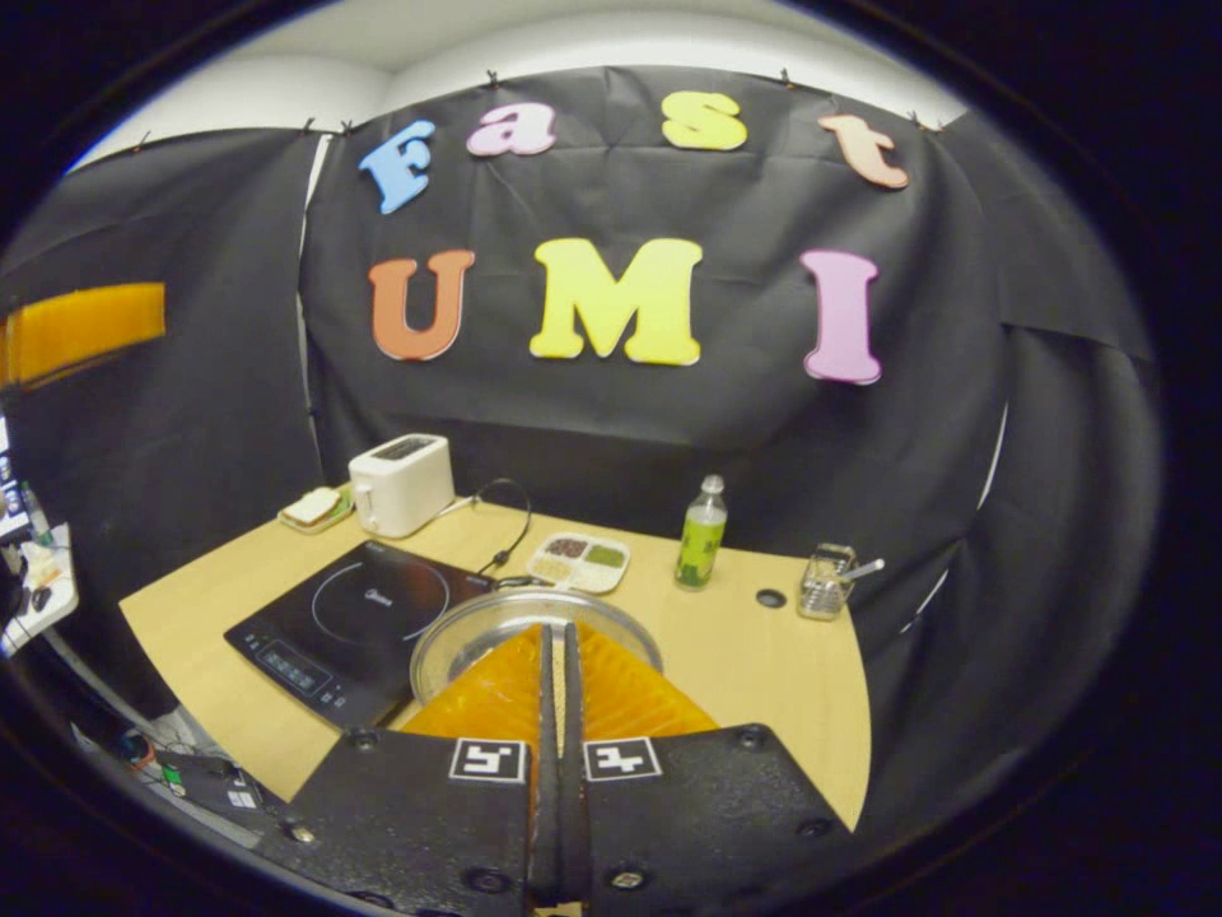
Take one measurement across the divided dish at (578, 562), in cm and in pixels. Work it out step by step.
True size: about 16.1 cm
Edges: (534, 553), (624, 571)
Size in pixels = sqrt((624 - 534)^2 + (571 - 553)^2) = 92 px
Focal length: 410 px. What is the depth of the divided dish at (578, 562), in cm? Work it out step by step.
Distance from the camera = focal length * true size / size in pixels = 410 * 16.1 / 92 = 71.8 cm
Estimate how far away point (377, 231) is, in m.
0.854
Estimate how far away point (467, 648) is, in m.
0.431
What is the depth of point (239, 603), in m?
0.483
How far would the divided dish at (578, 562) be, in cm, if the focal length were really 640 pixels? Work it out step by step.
Distance from the camera = focal length * true size / size in pixels = 640 * 16.1 / 92 = 112.0 cm
